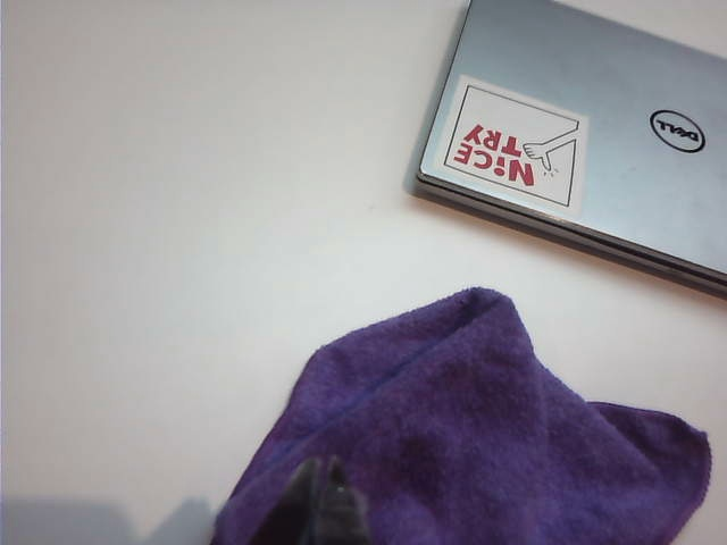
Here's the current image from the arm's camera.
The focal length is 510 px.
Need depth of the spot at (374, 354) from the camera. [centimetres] In camera coordinates, the spot at (374, 354) has a depth of 23.7 centimetres.
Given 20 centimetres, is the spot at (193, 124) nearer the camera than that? No
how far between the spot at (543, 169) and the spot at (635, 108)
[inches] A straight line from the spot at (543, 169) to the spot at (635, 108) would be 4.2 inches long.
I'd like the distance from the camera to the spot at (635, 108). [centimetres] The spot at (635, 108) appears at a camera distance of 36.1 centimetres.
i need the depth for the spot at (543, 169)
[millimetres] The camera sees the spot at (543, 169) at a depth of 312 millimetres.
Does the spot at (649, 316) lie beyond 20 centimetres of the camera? Yes
